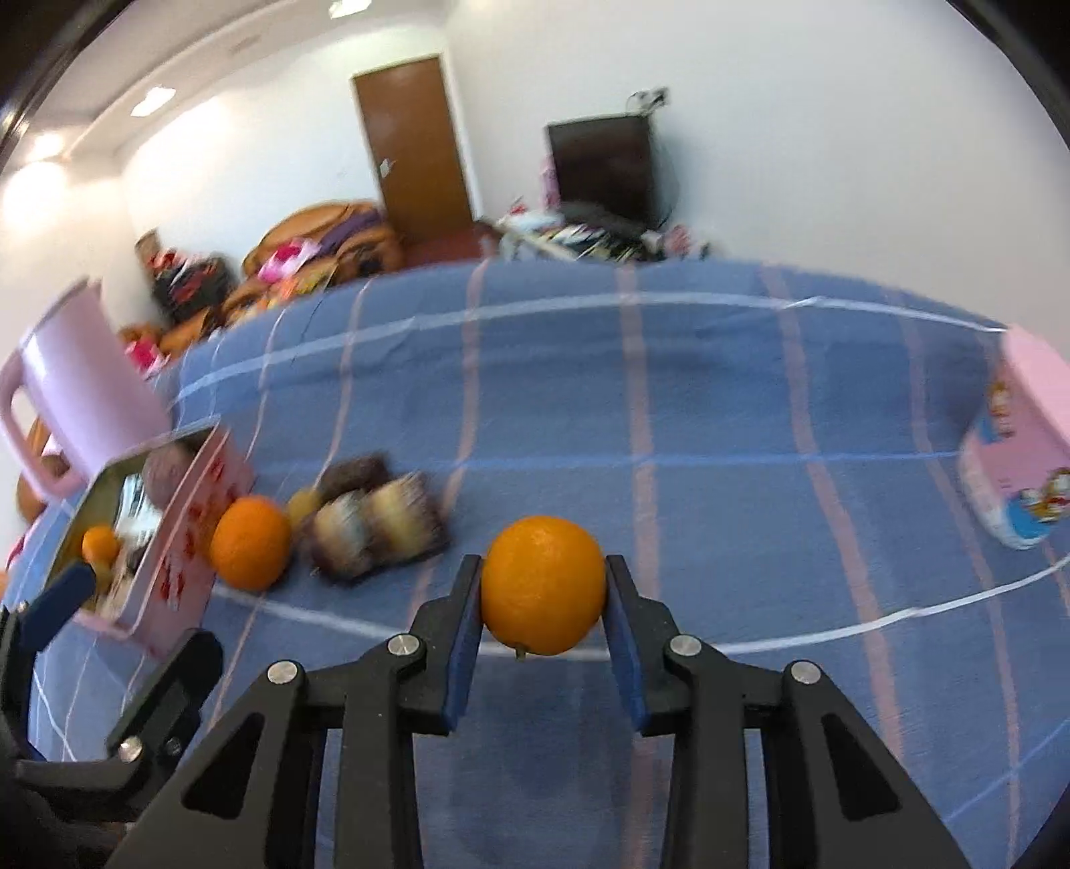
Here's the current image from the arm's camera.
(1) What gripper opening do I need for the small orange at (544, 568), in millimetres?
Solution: 32 mm.
